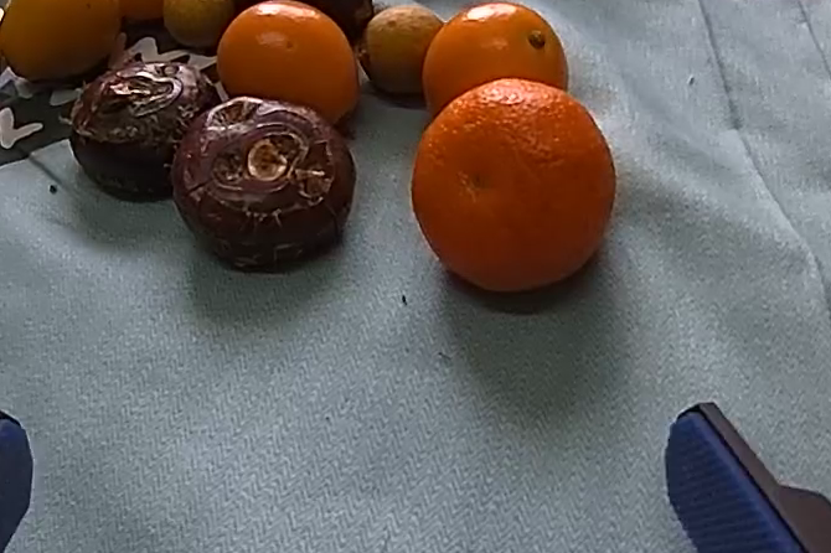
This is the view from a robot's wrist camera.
### If the robot pushed the large orange located at <510, 174> sideways toward the yellow fruit located at <62, 16>, would it push to the right or left, as seen by the camera?
Left

### Keeping the yellow fruit located at <62, 16> visible while masking the large orange located at <510, 174>, from which side of the image should a card slide in: left or right?
Right

### By the rule that equal-sized things look smaller with distance, which of two equal-sized objects at these positions would seem smallest, the large orange located at <510, 174> or the yellow fruit located at <62, 16>?
The yellow fruit

### To slide the smoother orange located at <283, 50> away from the centre of the photo, which side of it should I push, left or right?
Right

### Reading the picture upward from its lower edge, which comes last, the yellow fruit located at <62, 16> or the large orange located at <510, 174>?
The yellow fruit

